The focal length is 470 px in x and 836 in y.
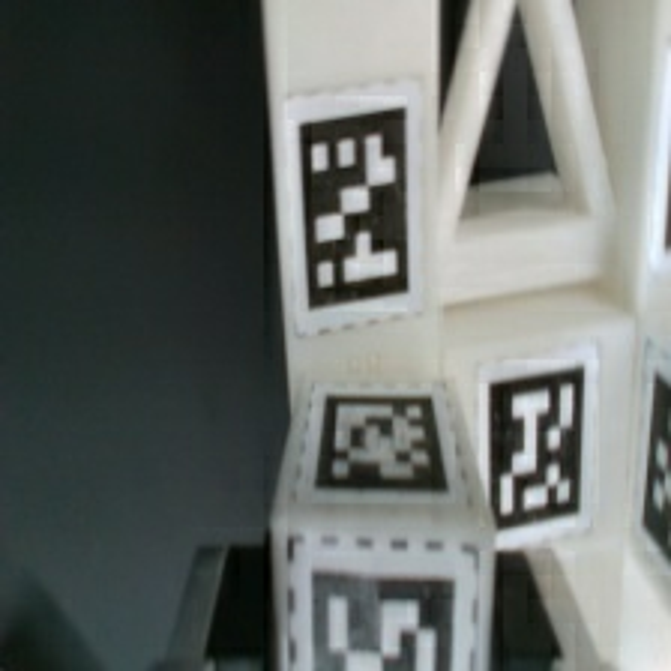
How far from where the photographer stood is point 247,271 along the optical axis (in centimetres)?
19.2

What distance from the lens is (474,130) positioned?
0.10 metres

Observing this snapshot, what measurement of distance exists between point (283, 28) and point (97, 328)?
0.14 metres

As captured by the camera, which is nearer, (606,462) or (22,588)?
(606,462)

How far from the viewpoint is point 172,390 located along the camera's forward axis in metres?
0.20

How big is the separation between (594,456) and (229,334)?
0.14 meters

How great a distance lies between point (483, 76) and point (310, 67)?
1.51 inches

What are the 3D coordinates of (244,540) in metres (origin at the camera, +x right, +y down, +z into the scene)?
(-0.043, 0.053, 0.213)

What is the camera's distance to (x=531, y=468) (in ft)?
0.35

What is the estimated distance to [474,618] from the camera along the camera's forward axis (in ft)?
0.22

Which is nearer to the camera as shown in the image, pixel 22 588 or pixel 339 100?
pixel 339 100

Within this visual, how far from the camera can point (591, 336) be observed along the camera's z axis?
0.340 ft

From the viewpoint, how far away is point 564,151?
0.11 m

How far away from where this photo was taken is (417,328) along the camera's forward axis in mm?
101

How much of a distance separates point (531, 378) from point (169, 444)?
15.3 cm

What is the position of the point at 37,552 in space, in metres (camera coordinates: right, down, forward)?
(-0.133, 0.055, 0.208)

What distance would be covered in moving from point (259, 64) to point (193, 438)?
9.2 cm

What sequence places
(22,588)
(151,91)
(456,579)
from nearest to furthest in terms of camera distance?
(456,579) < (151,91) < (22,588)

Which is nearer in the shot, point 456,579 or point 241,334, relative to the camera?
point 456,579

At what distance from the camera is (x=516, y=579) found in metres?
0.07

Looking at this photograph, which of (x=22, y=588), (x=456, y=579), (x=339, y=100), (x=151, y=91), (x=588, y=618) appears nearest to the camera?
(x=456, y=579)

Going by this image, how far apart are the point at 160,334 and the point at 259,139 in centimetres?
6.1

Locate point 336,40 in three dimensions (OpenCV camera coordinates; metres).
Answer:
(-0.001, -0.031, 0.090)
